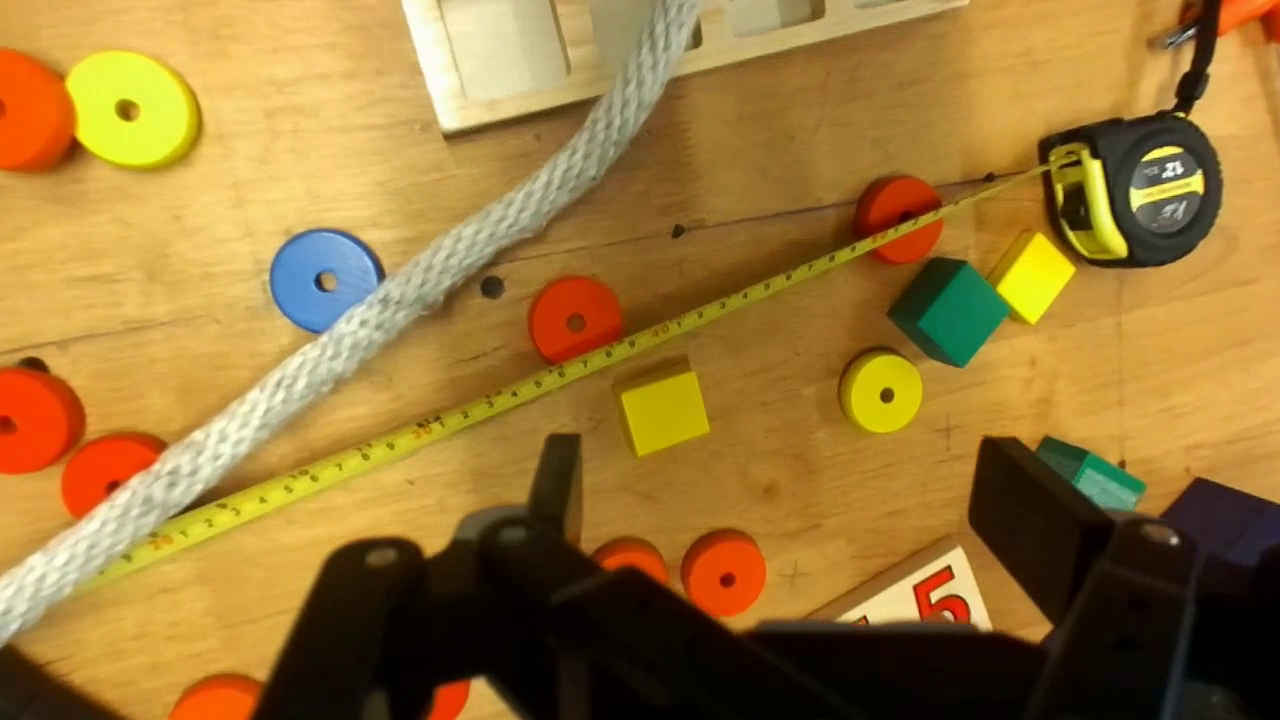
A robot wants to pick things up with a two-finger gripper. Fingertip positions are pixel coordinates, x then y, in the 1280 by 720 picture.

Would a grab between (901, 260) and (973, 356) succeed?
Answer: Yes

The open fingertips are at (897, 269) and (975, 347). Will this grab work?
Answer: Yes

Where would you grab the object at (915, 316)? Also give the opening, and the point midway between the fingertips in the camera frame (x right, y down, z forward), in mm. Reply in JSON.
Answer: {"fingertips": [[878, 370], [992, 247]], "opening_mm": 75, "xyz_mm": [129, -24, 324]}

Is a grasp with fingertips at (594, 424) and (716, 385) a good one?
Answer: Yes

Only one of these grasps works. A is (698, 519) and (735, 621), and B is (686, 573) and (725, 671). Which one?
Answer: A

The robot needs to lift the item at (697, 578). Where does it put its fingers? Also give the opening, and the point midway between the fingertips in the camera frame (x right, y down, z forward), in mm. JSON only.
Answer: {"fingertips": [[672, 604], [772, 526]], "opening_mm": 56, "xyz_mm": [36, 90, 328]}

